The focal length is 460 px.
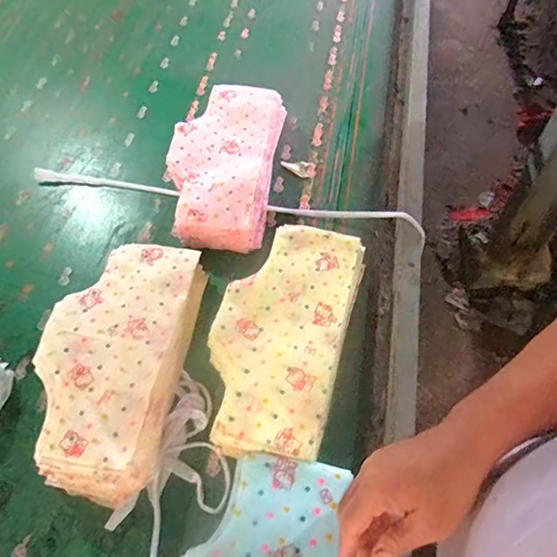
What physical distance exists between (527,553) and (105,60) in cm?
115.1

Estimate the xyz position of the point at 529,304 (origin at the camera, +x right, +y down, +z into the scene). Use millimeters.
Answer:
(925, 95, 1693)

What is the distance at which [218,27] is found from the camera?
1.058 metres

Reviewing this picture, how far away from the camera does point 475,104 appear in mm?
2158

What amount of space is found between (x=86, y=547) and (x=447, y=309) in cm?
140.8

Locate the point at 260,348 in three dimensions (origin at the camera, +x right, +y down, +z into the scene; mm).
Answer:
(-22, 87, 568)

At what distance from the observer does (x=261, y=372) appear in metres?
0.553

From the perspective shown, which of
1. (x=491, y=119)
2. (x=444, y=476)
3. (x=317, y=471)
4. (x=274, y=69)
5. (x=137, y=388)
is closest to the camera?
(x=444, y=476)

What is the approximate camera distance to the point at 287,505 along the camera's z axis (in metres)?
0.480

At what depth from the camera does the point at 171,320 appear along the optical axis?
60.4 cm

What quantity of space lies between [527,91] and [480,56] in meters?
0.325

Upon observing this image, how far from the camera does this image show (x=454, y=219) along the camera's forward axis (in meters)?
1.881

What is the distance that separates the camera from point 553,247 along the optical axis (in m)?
1.632

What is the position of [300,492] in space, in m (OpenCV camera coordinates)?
(0.023, 0.226, 0.487)

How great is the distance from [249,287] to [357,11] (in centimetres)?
79.4

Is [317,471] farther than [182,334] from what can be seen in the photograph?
No

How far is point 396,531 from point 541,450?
0.138m

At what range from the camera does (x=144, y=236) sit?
30.03 inches

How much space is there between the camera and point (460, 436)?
39.4cm

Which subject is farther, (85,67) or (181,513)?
(85,67)

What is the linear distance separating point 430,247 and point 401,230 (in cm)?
112.1

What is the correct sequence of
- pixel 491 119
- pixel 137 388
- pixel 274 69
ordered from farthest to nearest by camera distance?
1. pixel 491 119
2. pixel 274 69
3. pixel 137 388

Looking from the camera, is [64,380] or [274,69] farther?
[274,69]
